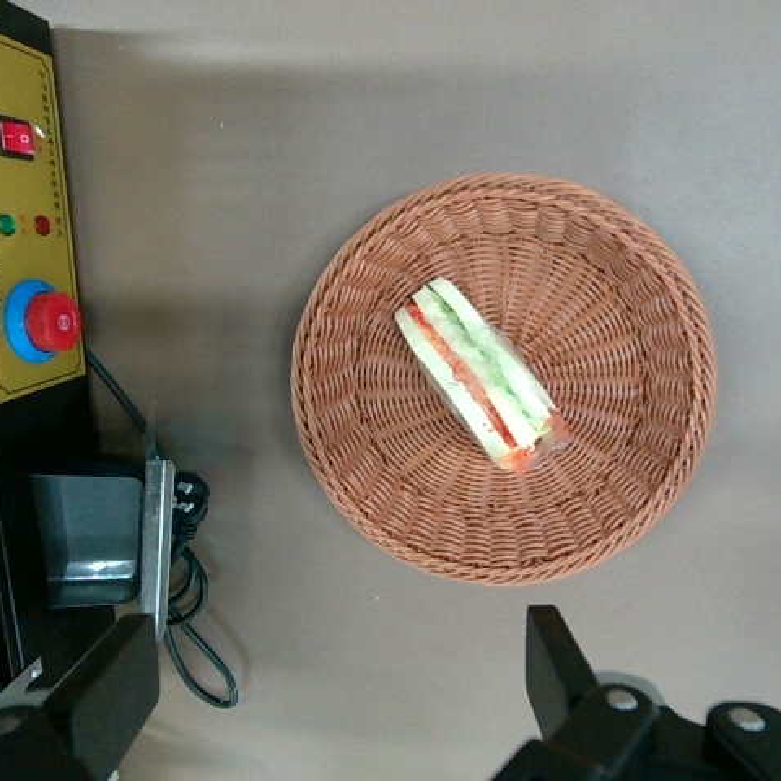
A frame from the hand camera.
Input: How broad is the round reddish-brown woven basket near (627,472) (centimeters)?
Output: 29 cm
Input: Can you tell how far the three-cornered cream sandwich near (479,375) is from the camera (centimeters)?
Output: 39 cm
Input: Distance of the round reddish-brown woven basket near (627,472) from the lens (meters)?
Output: 0.47 m
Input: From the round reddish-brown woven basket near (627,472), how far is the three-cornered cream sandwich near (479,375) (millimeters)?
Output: 159 mm
